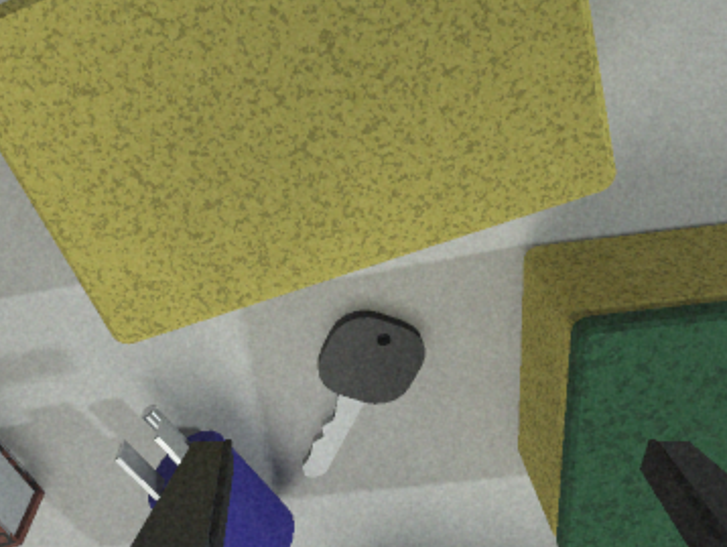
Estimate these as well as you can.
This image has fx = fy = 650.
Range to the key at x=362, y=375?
I'd say 17.9 centimeters.
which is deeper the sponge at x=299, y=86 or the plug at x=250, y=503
Farther: the plug
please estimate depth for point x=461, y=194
Approximately 12.2 centimeters.
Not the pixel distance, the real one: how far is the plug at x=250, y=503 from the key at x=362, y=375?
About 4.6 centimeters apart.
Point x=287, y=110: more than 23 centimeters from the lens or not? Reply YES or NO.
NO
